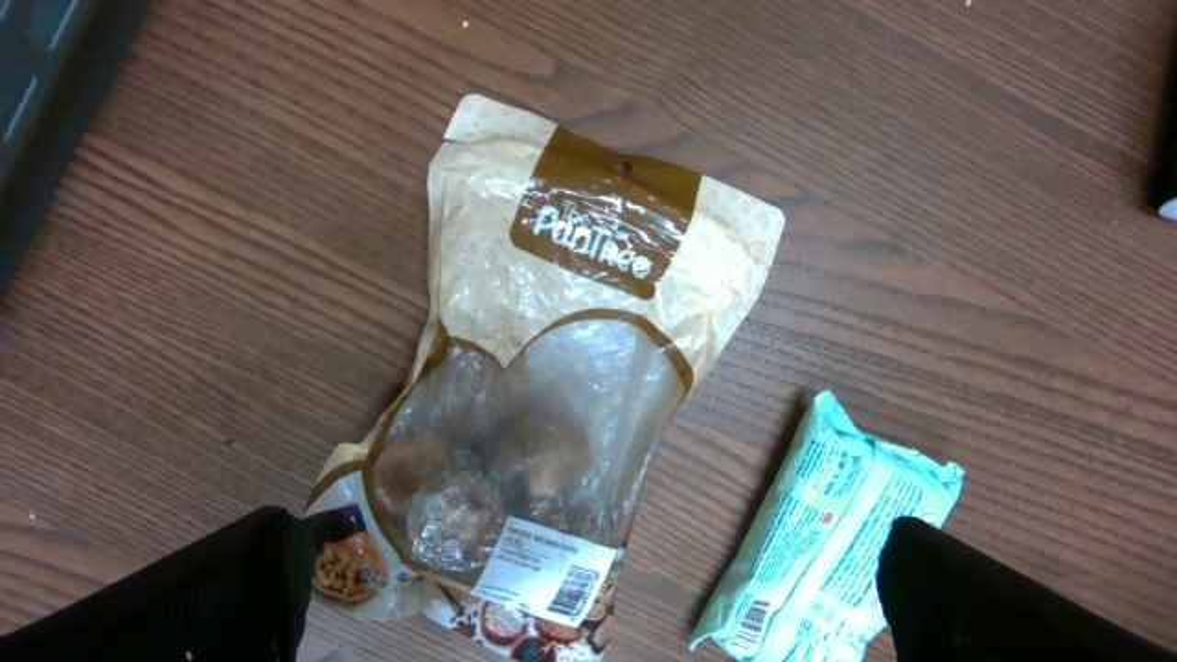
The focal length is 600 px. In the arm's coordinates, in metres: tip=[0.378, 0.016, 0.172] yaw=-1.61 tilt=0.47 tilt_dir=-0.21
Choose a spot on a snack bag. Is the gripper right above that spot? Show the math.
Snack bag: at (550, 368)
Spot straight below the gripper: (555, 418)
Gap right in the image ~ -0.003 m
Gap up in the image ~ 0.020 m
Image right, in the arm's axes = (cos(yaw), sin(yaw)) = (cos(-1.61), sin(-1.61)) = (-0.039, -0.999)
Image up, in the arm's axes = (-sin(yaw), cos(yaw)) = (0.999, -0.039)
Move = gap right * image right + gap up * image up = -0.003 * (-0.039, -0.999) + 0.020 * (0.999, -0.039) = (0.020, 0.002) m
New position = tip + move = (0.378, 0.016) + (0.020, 0.002) = (0.398, 0.018) m
Length of the move = sqrt(0.020**2 + 0.002**2) = 0.02010 m
Lined up (within 0.02 m)? 0.02010 >= 0.02, so no
